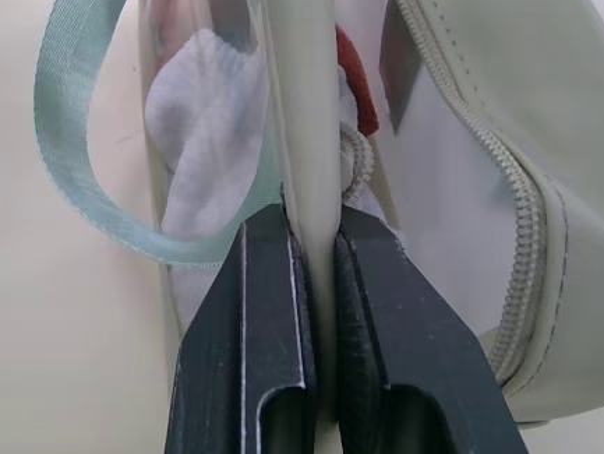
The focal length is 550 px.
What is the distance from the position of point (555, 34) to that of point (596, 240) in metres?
0.05

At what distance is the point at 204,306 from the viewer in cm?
6.7

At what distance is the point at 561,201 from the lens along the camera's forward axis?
0.303 ft

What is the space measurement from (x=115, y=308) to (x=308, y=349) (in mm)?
160

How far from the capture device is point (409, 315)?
66 millimetres

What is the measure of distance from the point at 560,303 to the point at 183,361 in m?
0.06

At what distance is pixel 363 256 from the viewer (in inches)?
2.84

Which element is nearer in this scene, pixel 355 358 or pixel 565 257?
pixel 355 358

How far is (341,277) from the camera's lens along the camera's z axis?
7.4 centimetres

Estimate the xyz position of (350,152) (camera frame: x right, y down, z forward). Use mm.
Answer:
(9, -13, 99)

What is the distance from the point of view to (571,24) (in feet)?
0.38

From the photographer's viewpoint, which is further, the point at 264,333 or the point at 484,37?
the point at 484,37

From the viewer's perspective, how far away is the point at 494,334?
92mm

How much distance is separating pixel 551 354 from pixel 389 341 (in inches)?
1.67

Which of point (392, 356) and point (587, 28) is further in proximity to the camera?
point (587, 28)

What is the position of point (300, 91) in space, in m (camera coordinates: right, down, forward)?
(0.000, -0.020, 0.080)

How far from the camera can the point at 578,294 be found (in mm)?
91
